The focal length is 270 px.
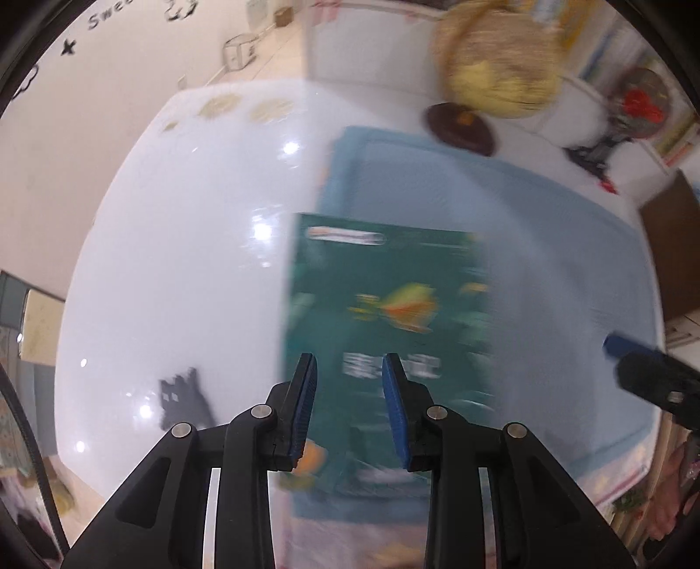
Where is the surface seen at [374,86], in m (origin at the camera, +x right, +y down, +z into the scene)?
(0.053, -0.388, 0.398)

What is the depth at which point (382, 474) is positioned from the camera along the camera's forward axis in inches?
6.73

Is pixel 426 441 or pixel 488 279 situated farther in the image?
pixel 488 279

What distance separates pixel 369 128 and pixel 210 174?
242 millimetres

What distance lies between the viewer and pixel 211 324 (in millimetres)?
262

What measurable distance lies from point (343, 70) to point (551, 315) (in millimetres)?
525

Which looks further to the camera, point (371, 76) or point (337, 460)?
point (371, 76)

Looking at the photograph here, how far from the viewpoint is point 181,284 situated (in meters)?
0.272

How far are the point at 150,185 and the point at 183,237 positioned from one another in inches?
5.49

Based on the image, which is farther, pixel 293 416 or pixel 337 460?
pixel 337 460

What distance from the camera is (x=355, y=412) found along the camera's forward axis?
182 millimetres

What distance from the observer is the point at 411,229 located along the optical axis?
227 millimetres

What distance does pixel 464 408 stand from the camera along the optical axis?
18.3 centimetres

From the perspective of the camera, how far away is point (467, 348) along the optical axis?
0.198m

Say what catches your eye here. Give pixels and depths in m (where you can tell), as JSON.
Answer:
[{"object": "light blue mat", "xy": [546, 244], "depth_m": 0.306}, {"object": "yellow globe", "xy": [494, 57]}, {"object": "green book", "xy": [385, 332], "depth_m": 0.201}, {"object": "stand", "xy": [594, 155]}, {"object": "white table", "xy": [174, 262], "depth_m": 0.279}]

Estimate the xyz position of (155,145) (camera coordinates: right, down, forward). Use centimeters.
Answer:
(-34.2, -26.1, 33.9)

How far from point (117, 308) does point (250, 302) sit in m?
0.197

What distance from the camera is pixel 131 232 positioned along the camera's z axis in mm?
288
